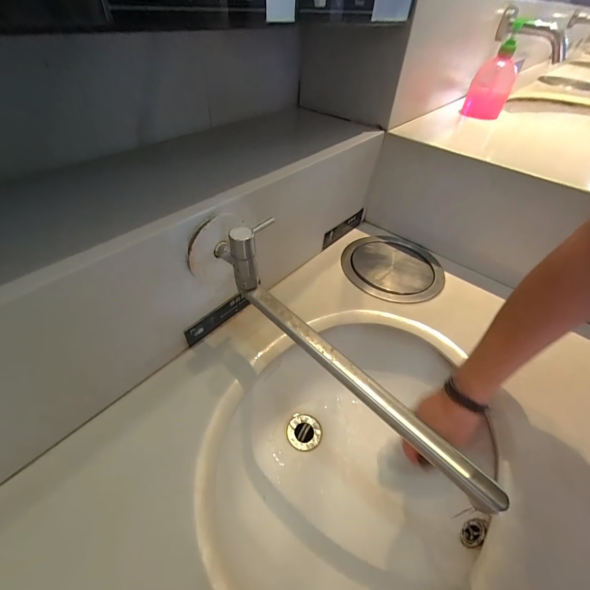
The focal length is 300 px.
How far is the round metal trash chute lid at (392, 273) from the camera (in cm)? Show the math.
Edges: (341, 253), (444, 285)
True span ≈ 21.7 cm
Span in the image = √((444 - 341)² + (285 - 253)²) = 108 px
Depth = focal length · true span / span in the image = 300 · 21.7 / 108 = 60.3 cm
